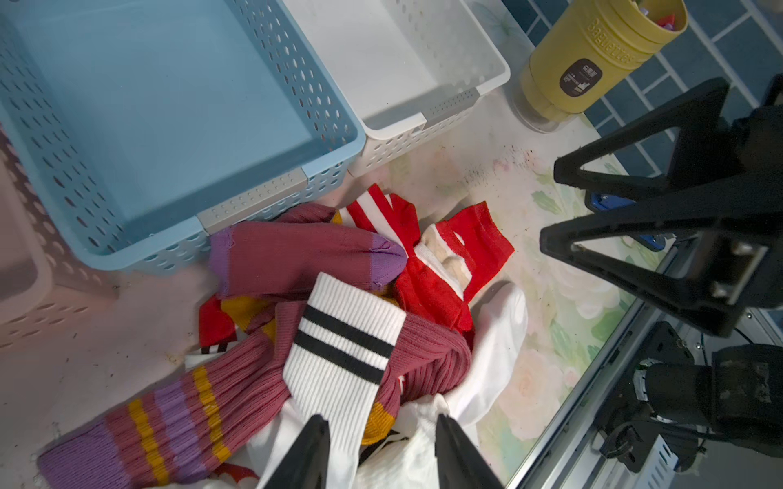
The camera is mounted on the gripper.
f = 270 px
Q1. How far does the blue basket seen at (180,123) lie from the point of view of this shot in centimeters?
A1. Somewhere near 27.0 cm.

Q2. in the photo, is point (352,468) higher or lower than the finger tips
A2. In the photo, point (352,468) appears lower than the finger tips.

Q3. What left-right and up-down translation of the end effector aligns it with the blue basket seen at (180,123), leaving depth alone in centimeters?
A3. Roughly 19.9 cm left and 8.0 cm up.

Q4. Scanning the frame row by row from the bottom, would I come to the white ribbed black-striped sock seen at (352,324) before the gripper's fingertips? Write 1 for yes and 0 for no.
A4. 0.

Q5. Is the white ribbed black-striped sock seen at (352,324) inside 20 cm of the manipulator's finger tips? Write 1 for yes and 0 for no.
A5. 1

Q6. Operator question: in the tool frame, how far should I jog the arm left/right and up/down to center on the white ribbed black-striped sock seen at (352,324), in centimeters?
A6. Move 2.2 cm left and 4.0 cm down.

